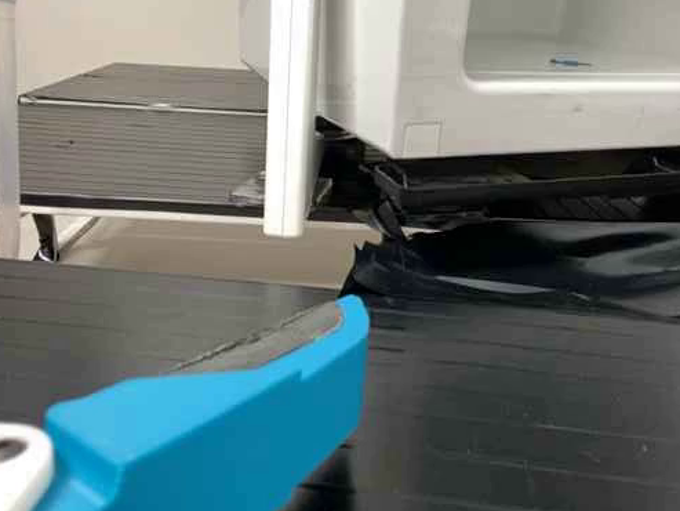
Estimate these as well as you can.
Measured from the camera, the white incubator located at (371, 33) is 27.9 cm away.
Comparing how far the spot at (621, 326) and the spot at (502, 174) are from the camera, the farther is the spot at (502, 174).
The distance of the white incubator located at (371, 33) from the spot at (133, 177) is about 21.6 cm.
